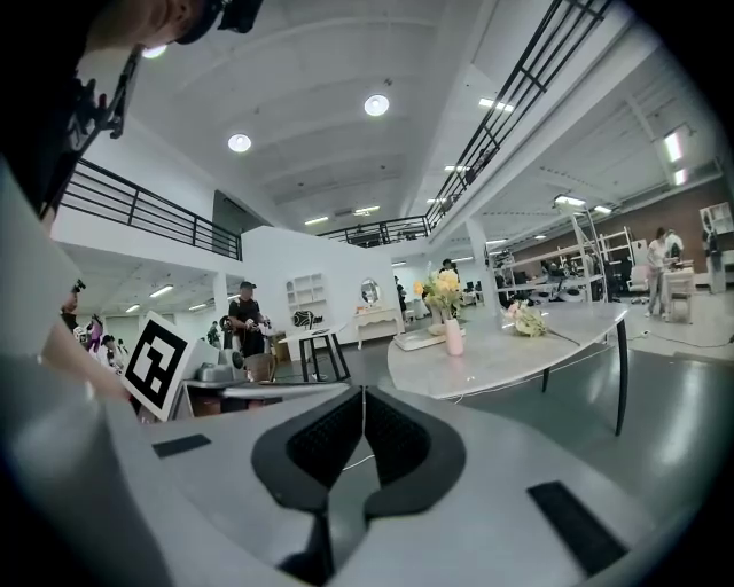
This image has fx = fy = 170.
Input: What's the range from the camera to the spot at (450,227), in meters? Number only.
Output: 4.003
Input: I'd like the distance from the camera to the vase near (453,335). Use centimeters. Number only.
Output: 52.1
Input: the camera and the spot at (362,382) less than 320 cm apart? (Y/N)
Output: Y
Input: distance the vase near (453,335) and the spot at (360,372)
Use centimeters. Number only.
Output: 223.7
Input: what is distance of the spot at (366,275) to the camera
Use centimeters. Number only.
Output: 401.7
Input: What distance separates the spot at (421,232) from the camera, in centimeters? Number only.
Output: 573.2
